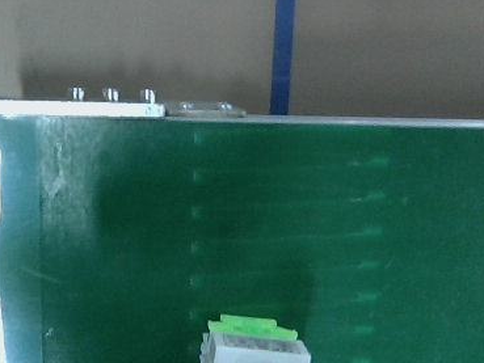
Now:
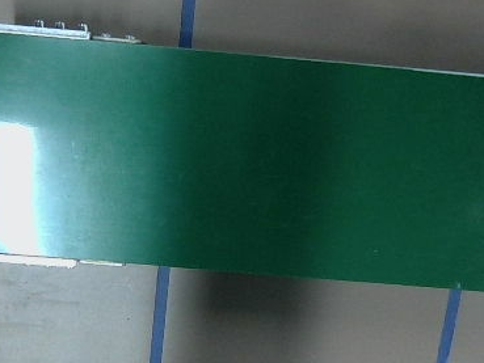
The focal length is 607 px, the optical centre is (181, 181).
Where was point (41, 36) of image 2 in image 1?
[82, 116]
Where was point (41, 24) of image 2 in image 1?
[79, 96]
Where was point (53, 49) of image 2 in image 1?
[102, 134]
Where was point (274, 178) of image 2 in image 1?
[457, 308]
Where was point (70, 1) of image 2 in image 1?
[103, 46]
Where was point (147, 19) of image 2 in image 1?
[221, 64]
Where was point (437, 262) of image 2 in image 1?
out of view
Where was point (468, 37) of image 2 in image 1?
out of view
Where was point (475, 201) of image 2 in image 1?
out of view
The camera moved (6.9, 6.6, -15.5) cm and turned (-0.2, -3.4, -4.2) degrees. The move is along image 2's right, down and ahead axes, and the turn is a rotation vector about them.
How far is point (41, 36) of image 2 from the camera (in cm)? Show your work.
Match in image 1: (82, 116)
Lens distortion: small
Without the rotation = (82, 116) rotated by (0.2, 3.4, 4.2) degrees = (124, 109)
Shift in x = 124 - 41 = 83 px
Pixels from centre = 124 - 181 = -57 px
Depth = (focal length · move right - pixels from centre · move ahead) / shift = (607 · 6.9 - (-57) · (-15.5)) / 83 = (4188.3 - 883.5) / 83 = 3304.8 / 83 = 39.8 cm
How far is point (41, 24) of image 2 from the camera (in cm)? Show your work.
Match in image 1: (79, 96)
Lens distortion: small
Without the rotation = (79, 96) rotated by (0.2, 3.4, 4.2) degrees = (122, 89)
Shift in x = 122 - 41 = 81 px
Pixels from centre = 122 - 181 = -59 px
Depth = (focal length · move right - pixels from centre · move ahead) / shift = (607 · 6.9 - (-59) · (-15.5)) / 81 = (4188.3 - 914.5) / 81 = 3273.8 / 81 = 40.4 cm
